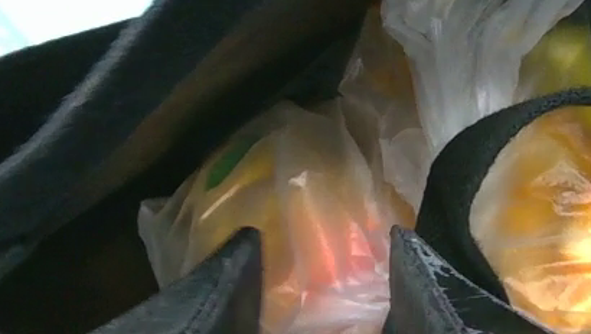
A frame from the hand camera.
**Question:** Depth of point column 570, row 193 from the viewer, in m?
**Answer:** 0.189 meters

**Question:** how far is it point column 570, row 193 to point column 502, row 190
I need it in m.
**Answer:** 0.021 meters

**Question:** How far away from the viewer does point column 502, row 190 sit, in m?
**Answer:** 0.190 meters

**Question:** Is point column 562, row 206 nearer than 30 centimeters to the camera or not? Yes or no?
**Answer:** yes

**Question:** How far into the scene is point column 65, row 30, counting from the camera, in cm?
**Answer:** 40.3 centimeters

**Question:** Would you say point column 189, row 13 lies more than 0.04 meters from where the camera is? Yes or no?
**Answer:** yes

